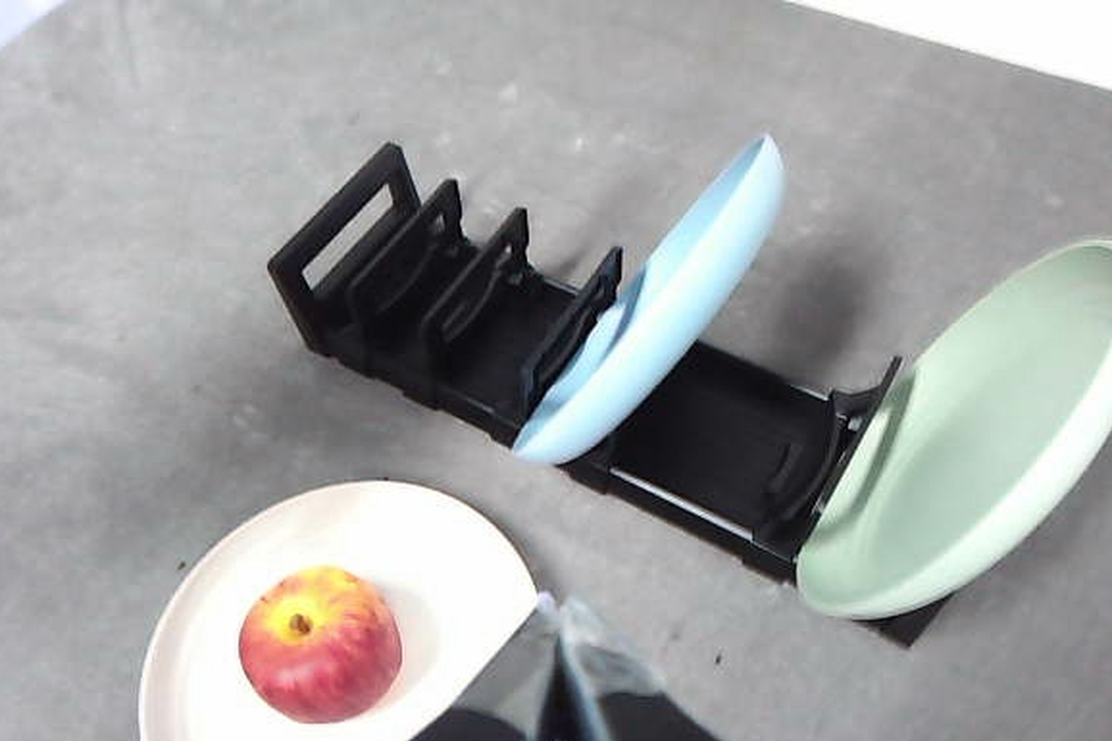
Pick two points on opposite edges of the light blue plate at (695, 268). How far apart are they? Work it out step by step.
Real size: about 16.9 cm
Edge pixels: (541, 461), (782, 161)
Apparent size = sqrt((782 - 541)^2 + (461 - 161)^2) = 385 px
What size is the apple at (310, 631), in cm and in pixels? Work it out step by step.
Real size: about 7.2 cm
Edge pixels: (278, 583), (363, 711)
Apparent size = sqrt((363 - 278)^2 + (711 - 583)^2) = 154 px
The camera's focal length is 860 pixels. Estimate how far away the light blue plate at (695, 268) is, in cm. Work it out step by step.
Distance = focal length * real size / apparent size = 860 * 16.9 / 385 = 37.8 cm
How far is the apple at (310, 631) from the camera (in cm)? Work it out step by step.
Distance = focal length * real size / apparent size = 860 * 7.2 / 154 = 40.2 cm
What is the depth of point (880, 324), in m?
0.549
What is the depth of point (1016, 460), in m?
0.360
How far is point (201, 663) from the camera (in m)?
0.447
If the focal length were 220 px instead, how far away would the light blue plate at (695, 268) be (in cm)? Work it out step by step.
Distance = focal length * real size / apparent size = 220 * 16.9 / 385 = 9.7 cm
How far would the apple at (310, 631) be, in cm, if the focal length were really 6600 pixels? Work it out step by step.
Distance = focal length * real size / apparent size = 6600 * 7.2 / 154 = 308.6 cm
